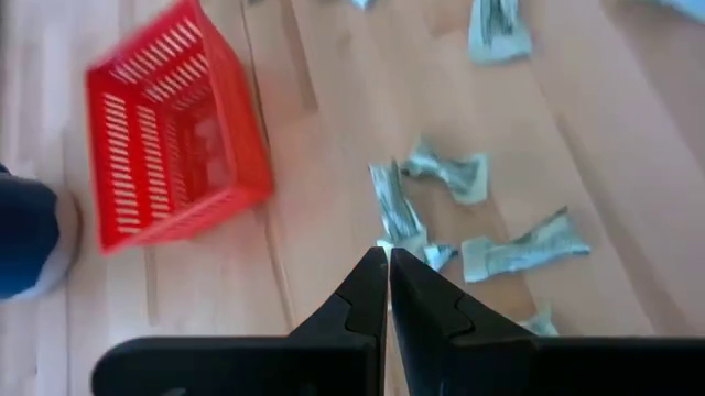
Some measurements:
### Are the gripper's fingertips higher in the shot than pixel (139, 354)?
yes

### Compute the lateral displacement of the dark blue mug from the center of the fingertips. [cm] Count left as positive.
+26.6

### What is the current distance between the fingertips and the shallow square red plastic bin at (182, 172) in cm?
23.1

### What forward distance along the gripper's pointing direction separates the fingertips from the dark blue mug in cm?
16.5

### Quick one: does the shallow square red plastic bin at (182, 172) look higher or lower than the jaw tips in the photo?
higher

